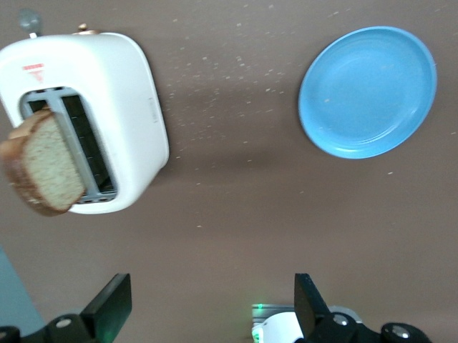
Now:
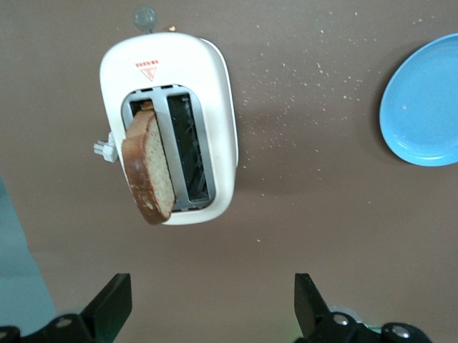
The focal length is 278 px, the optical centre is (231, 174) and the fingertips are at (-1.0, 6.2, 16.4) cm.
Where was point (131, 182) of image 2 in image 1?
[10, 180]
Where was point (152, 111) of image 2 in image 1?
[48, 111]
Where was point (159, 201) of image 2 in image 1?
[49, 195]
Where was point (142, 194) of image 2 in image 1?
[24, 191]
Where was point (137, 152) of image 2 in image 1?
[12, 153]
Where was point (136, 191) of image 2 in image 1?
[17, 188]
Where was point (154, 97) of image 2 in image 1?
[48, 98]
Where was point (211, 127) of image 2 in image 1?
[105, 126]
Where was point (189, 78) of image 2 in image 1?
[78, 80]
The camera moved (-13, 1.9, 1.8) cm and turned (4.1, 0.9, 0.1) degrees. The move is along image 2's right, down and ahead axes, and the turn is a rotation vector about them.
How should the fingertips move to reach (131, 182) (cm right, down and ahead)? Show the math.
In image 1: (10, 180)
Lens distortion: small
With the camera's turn undone = (10, 180) rotated by (-4.1, -0.9, -0.1) degrees = (2, 201)
Shift in x = 2 - 131 = -129 px
Pixels from centre = 2 - 231 = -229 px
Depth = (focal length · move right - pixels from centre · move ahead) / shift = (278 · (-13) - (-229) · 1.8) / (-129) = (-3614 - (-412.2)) / (-129) = -3201.8 / (-129) = 24.8 cm
Right of the camera = (x - centre x) · depth / focal length = (131 - 231) · 24.8 / 278 = -8.9 cm
Down from the camera = (y - centre y) · depth / focal length = (182 - 174) · 24.8 / 278 = 0.7 cm
From the fingertips = (right, down, depth) - fingertips = (-8.9, 0.7, 24.8) - (-1.0, 6.2, 16.4) = (-7.9, -5.5, 8.4) cm
If I closed now, would that point be between the fingertips? no
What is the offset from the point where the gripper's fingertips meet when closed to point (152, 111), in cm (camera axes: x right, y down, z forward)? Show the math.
In image 1: (48, 111)
Lens distortion: small
With the camera's turn undone = (48, 111) rotated by (-4.1, -0.9, -0.1) degrees = (44, 131)
Shift in x = 44 - 152 = -108 px
Pixels from centre = 44 - 231 = -187 px
Depth = (focal length · move right - pixels from centre · move ahead) / shift = (278 · (-13) - (-187) · 1.8) / (-108) = (-3614 - (-336.6)) / (-108) = -3277.4 / (-108) = 30.3 cm
Right of the camera = (x - centre x) · depth / focal length = (152 - 231) · 30.3 / 278 = -8.6 cm
Down from the camera = (y - centre y) · depth / focal length = (111 - 174) · 30.3 / 278 = -6.9 cm
From the fingertips = (right, down, depth) - fingertips = (-8.6, -6.9, 30.3) - (-1.0, 6.2, 16.4) = (-7.6, -13.1, 13.9) cm
If I closed now, would that point be between the fingertips? no
